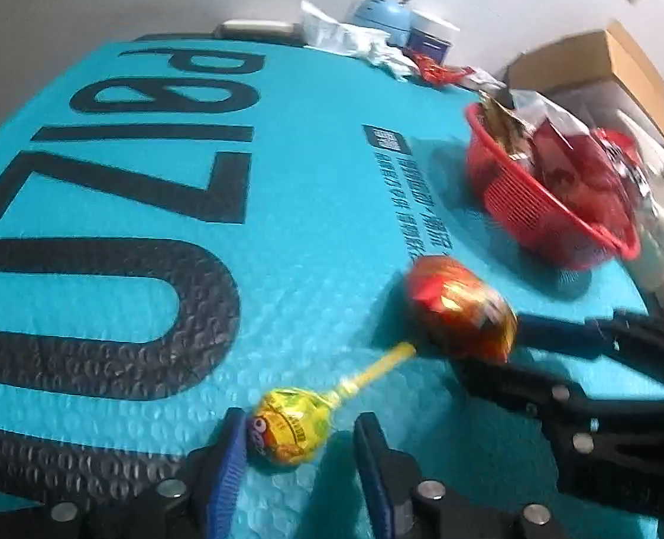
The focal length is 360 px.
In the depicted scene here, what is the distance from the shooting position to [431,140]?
317mm

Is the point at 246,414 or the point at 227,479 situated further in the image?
the point at 246,414

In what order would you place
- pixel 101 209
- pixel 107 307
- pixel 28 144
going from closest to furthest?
pixel 107 307 → pixel 101 209 → pixel 28 144

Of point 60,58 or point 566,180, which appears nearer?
point 566,180

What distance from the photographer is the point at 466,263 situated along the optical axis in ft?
0.69

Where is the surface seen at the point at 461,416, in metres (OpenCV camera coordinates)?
(0.058, 0.062, 0.142)

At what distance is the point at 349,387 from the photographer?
0.14 metres

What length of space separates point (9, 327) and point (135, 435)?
0.259ft

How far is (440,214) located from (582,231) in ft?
0.32

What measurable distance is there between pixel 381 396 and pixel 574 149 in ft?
0.71

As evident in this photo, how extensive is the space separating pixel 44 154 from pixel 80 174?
0.05 metres

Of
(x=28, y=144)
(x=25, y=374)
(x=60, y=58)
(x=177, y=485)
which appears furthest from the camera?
(x=60, y=58)

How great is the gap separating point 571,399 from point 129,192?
227mm

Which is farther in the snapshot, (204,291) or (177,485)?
(204,291)

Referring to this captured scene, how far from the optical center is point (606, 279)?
26.7 cm

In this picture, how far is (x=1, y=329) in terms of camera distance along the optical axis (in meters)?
0.11

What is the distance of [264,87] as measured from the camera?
1.008 ft

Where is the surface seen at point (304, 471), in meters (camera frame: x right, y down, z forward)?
(-0.009, 0.070, 0.111)

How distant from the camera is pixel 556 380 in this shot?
113 mm

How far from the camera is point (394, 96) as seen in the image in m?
0.37

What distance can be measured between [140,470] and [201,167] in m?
0.17

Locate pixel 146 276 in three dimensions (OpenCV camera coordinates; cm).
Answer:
(-8.1, 0.1, 14.5)

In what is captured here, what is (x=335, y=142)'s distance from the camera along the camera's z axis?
0.26 m
